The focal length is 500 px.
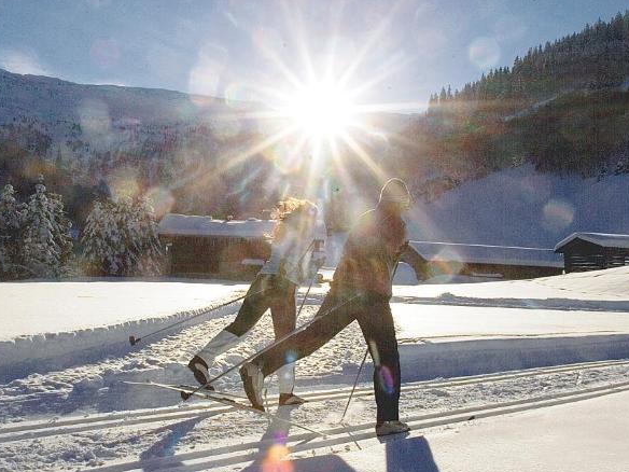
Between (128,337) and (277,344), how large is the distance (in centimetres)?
331

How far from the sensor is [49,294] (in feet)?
37.2

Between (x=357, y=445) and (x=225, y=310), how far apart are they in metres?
7.60

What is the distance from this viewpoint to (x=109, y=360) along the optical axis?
5557 mm

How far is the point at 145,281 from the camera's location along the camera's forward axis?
71.6ft

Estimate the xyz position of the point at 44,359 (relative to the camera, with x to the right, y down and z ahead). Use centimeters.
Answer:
(-288, 132, 518)

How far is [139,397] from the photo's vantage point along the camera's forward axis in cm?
437

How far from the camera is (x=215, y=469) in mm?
2760

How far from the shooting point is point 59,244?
1403 inches

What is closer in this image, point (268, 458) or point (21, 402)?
point (268, 458)

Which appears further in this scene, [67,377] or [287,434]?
[67,377]

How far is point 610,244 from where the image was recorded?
37974mm

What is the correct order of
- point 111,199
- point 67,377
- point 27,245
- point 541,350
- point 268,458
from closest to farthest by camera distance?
point 268,458, point 67,377, point 541,350, point 27,245, point 111,199

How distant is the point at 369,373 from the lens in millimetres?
5756

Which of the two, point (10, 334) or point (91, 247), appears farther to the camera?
point (91, 247)

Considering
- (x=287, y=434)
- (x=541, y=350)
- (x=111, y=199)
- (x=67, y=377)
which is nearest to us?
(x=287, y=434)

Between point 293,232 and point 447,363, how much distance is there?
2.95m

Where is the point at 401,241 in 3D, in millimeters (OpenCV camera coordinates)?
(659, 53, 3863)

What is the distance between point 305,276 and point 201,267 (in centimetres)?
3400

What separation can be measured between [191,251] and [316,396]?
3447 cm

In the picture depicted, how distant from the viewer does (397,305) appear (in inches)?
601

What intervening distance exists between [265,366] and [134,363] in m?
2.21

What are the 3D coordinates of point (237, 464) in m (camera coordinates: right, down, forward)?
(-0.45, 1.33, 2.83)
